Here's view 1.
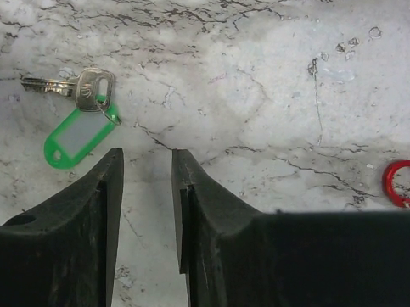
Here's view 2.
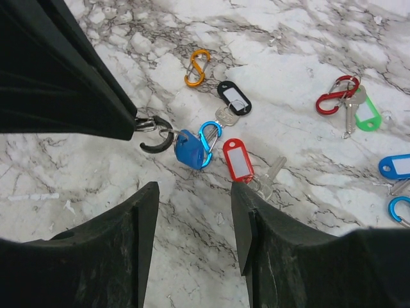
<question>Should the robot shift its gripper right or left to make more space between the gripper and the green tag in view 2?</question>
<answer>left</answer>
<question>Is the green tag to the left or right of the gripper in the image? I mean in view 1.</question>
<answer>left</answer>
